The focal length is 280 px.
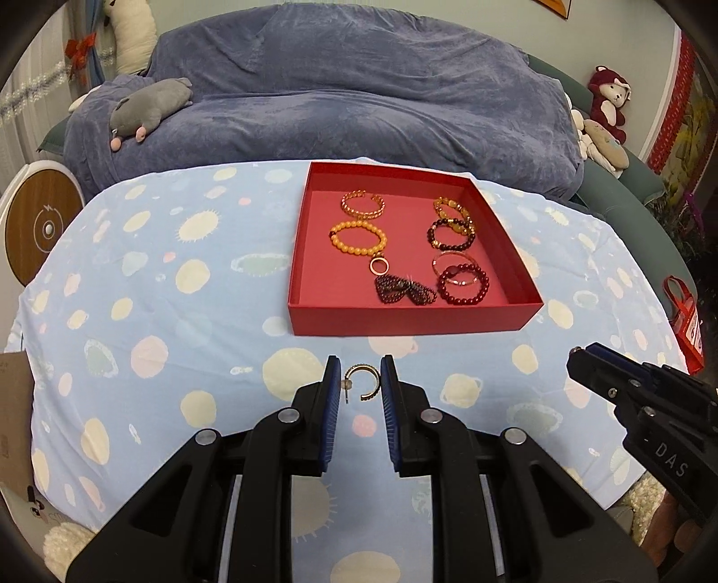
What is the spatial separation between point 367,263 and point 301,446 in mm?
248

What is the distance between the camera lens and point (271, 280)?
0.28m

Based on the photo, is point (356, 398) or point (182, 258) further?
point (182, 258)

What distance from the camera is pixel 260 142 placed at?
739 mm

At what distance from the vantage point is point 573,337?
268 mm

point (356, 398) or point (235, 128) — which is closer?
point (356, 398)

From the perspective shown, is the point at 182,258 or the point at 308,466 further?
the point at 182,258

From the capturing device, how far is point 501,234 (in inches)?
11.94

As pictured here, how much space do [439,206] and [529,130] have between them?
3.474 ft

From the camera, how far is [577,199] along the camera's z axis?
3.024 ft

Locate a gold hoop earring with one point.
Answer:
(362,381)

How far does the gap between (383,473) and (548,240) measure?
43.2 cm

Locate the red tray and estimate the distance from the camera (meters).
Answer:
(404, 321), 0.229 meters

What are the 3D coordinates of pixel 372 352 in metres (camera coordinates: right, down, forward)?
(0.011, 0.054, 0.240)

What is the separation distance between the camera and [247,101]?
861mm

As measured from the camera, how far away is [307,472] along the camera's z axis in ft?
0.22

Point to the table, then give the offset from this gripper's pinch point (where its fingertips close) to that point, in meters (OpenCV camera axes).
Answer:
[157, 314], offset (-0.212, -0.010, 0.104)

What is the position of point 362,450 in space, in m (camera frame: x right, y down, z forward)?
(0.002, 0.122, 0.186)

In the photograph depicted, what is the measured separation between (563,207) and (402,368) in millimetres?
561

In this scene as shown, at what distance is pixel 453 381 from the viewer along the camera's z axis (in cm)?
22.8
